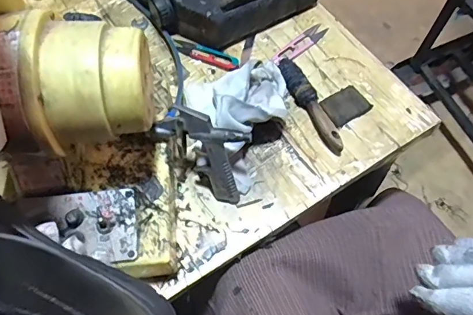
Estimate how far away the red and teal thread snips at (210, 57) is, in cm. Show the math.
Edges: (174, 43), (238, 67)
True size across the view ≈ 9.4 cm
Size in the image = √((238 − 174)² + (67 − 43)²) = 68 px
Focal length ≈ 440 px
Distance from the camera = focal length × true size ÷ size in the image = 440 × 9.4 ÷ 68 = 60.8 cm
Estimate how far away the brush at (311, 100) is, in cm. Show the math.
Edges: (282, 58), (340, 153)
True size across the view ≈ 14.2 cm
Size in the image = √((340 − 282)² + (153 − 58)²) = 111 px
Distance from the camera = focal length × true size ÷ size in the image = 440 × 14.2 ÷ 111 = 56.3 cm
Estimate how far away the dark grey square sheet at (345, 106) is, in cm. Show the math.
Edges: (328, 116), (363, 96)
True size across the view ≈ 5.2 cm
Size in the image = √((363 − 328)² + (116 − 96)²) = 40 px
Distance from the camera = focal length × true size ÷ size in the image = 440 × 5.2 ÷ 40 = 57.2 cm
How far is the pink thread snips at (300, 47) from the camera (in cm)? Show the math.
Edges: (277, 65), (327, 27)
True size across the view ≈ 8.8 cm
Size in the image = √((327 − 277)² + (65 − 27)²) = 63 px
Distance from the camera = focal length × true size ÷ size in the image = 440 × 8.8 ÷ 63 = 61.5 cm
